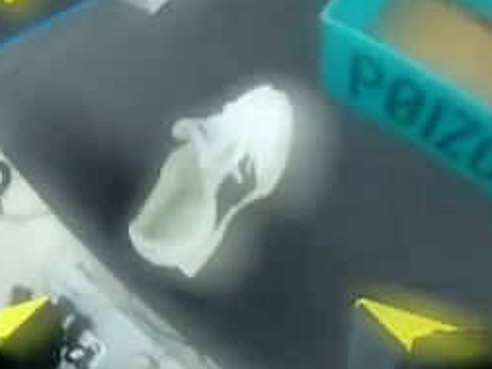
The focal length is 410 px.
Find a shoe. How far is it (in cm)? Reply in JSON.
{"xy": [229, 161], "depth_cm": 49.1}
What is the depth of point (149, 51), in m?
0.716
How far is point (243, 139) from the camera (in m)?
0.502
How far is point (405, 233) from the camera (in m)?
0.490
